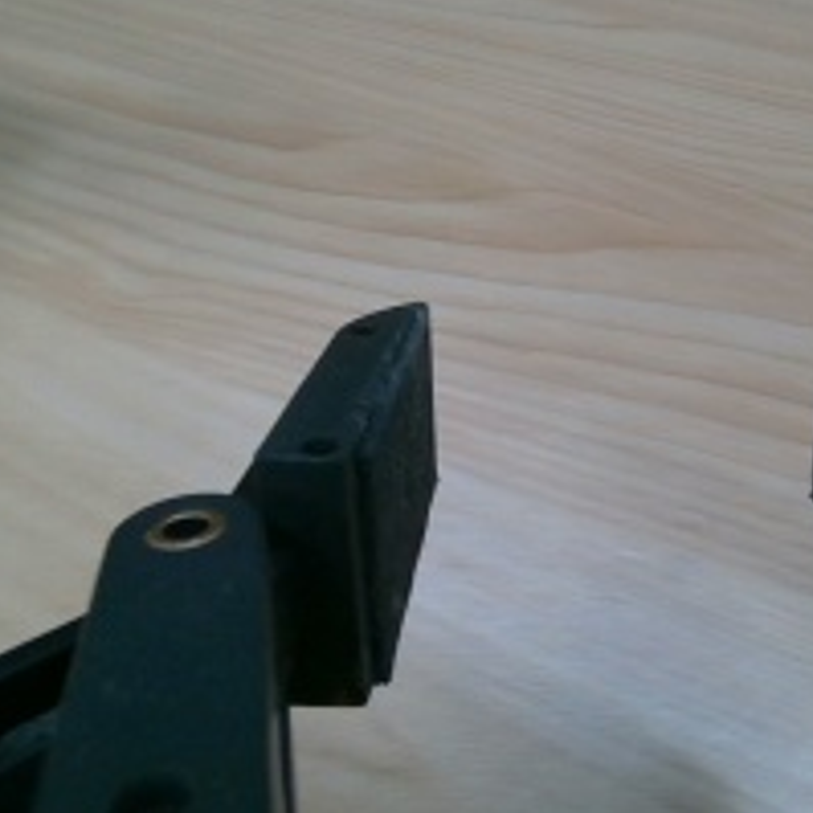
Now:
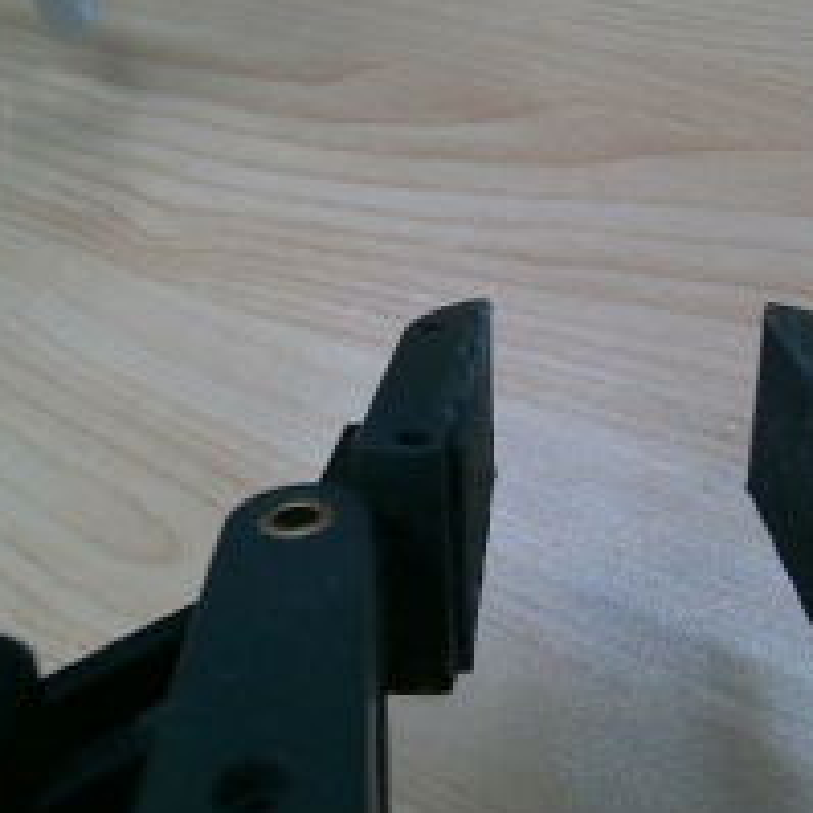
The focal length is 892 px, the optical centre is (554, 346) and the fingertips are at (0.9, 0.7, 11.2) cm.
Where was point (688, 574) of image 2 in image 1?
[657, 660]
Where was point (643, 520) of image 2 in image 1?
[613, 606]
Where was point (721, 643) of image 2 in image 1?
[688, 728]
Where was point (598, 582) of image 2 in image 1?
[572, 665]
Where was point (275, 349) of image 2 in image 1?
[245, 418]
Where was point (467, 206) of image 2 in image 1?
[440, 285]
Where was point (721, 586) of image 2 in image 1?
[688, 672]
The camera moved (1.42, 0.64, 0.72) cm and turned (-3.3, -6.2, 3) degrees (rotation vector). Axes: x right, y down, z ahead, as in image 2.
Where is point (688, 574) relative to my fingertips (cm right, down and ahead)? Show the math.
Match in image 1: (657, 660)
Lens distortion: small
Without the rotation = (657, 660) rotated by (3.3, 6.2, -3) degrees = (769, 600)
Shift in x = 769 - 688 = 81 px
Pixels from centre = 769 - 554 = 215 px
Depth = (focal length * move right - pixels from centre * move ahead) / shift = (892 * 1.42 - 215 * 0.72) / 81 = (1266.64 - 154.8) / 81 = 1111.84 / 81 = 13.7 cm
Right of the camera = (x - centre x) * depth / focal length = (688 - 554) * 13.7 / 892 = 2.1 cm
Down from the camera = (y - centre y) * depth / focal length = (574 - 346) * 13.7 / 892 = 3.5 cm
Offset = (right, down, depth) - fingertips = (2.1, 3.5, 13.7) - (0.9, 0.7, 11.2) = (1.2, 2.8, 2.5) cm
Would the fingertips close on that exact spot? no
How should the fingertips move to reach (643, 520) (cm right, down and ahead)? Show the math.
Match in image 1: (613, 606)
Lens distortion: small
Without the rotation = (613, 606) rotated by (3.3, 6.2, -3) degrees = (722, 548)
Shift in x = 722 - 643 = 79 px
Pixels from centre = 722 - 554 = 168 px
Depth = (focal length * move right - pixels from centre * move ahead) / shift = (892 * 1.42 - 168 * 0.72) / 79 = (1266.64 - 120.96) / 79 = 1145.68 / 79 = 14.5 cm
Right of the camera = (x - centre x) * depth / focal length = (643 - 554) * 14.5 / 892 = 1.4 cm
Down from the camera = (y - centre y) * depth / focal length = (520 - 346) * 14.5 / 892 = 2.8 cm
Offset = (right, down, depth) - fingertips = (1.4, 2.8, 14.5) - (0.9, 0.7, 11.2) = (0.5, 2.1, 3.3) cm
Would the fingertips close on that exact spot? no
